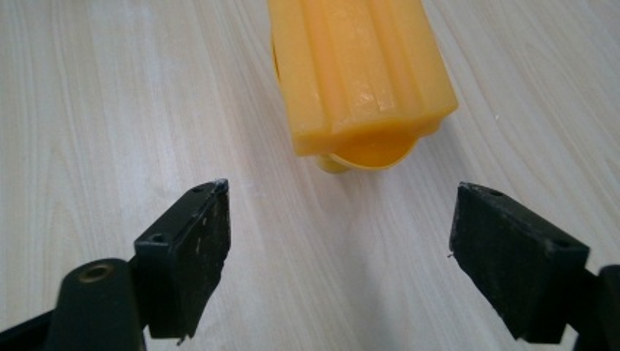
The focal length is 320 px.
Prompt: Does pixel (552, 291) or the toy at pixel (361, 72) sit farther from the camera?
Response: toy at pixel (361, 72)

Prompt: Does pixel (123, 255) or pixel (471, 214) sit farther from the camera?
Response: pixel (123, 255)

Prompt: Does pixel (465, 242) or pixel (332, 247) sit farther from the camera?
Response: pixel (332, 247)

